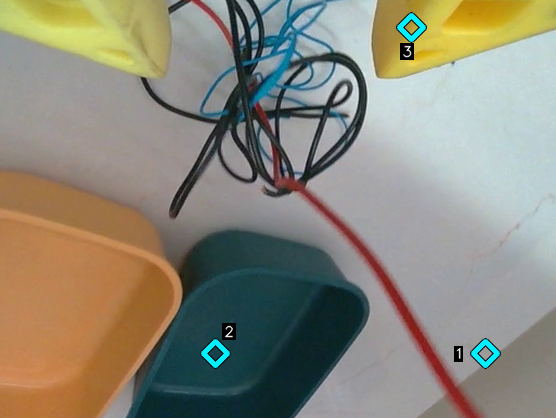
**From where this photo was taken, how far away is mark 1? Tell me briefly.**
Roughly 0.599 meters.

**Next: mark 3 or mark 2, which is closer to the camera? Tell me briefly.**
Should be mark 3.

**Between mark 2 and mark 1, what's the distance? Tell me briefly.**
Roughly 0.397 meters.

